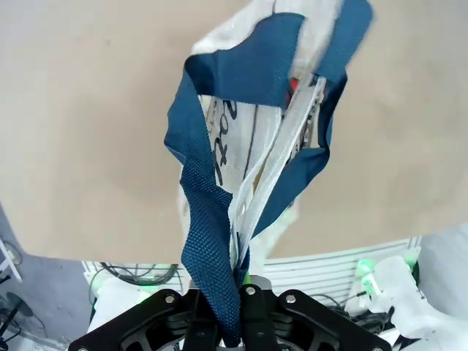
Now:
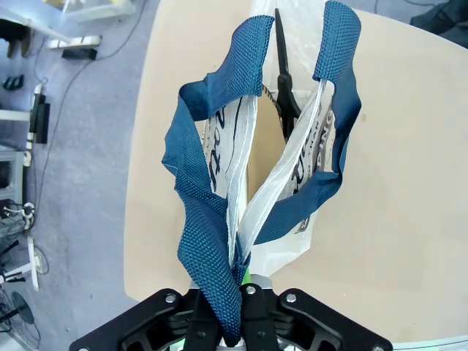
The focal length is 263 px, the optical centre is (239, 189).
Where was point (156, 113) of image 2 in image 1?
out of view
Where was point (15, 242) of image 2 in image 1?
out of view
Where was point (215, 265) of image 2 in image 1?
on the gripper
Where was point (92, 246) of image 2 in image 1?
hidden
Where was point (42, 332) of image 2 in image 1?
[42, 319]
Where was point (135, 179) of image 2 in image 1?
out of view
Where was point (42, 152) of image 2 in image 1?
out of view
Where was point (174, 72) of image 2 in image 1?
out of view
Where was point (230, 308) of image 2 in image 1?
on the gripper
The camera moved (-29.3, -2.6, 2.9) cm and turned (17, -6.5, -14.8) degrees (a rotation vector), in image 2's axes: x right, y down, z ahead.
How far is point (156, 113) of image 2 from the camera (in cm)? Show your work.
In image 1: out of view, so can't triangulate
Estimated depth ≈ 40.9 cm
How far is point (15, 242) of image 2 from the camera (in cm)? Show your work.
In image 1: out of view, so can't triangulate
Estimated depth ≈ 168.6 cm
